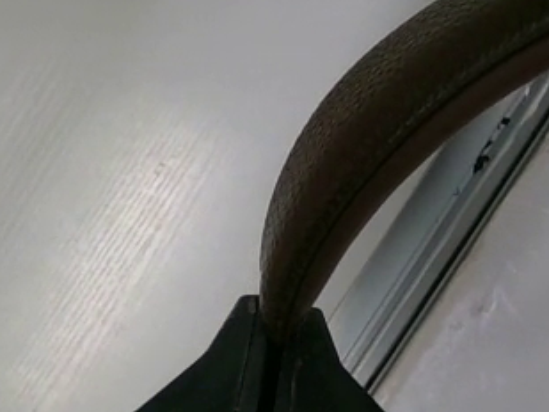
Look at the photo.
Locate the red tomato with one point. The camera can't see the red tomato from here.
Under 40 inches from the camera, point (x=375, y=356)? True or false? true
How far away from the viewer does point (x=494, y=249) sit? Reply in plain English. Somewhere near 14.6 inches.
